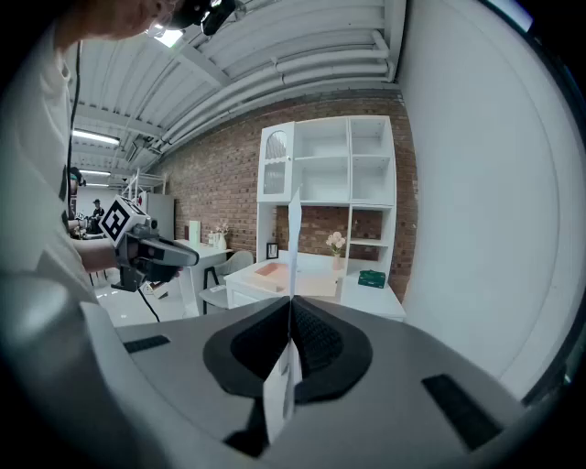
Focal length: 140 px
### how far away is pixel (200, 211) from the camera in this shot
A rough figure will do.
Around 1.87m.

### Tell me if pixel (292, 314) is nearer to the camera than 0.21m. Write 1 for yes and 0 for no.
1

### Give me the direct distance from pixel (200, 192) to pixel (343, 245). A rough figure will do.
Estimated: 2.11m.

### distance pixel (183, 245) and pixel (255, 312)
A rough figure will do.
The distance is about 0.26m.

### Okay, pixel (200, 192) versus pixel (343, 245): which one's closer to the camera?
pixel (343, 245)

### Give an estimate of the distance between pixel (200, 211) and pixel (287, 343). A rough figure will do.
About 2.30m.

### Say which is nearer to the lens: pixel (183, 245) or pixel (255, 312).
Pixel (255, 312), it seems.

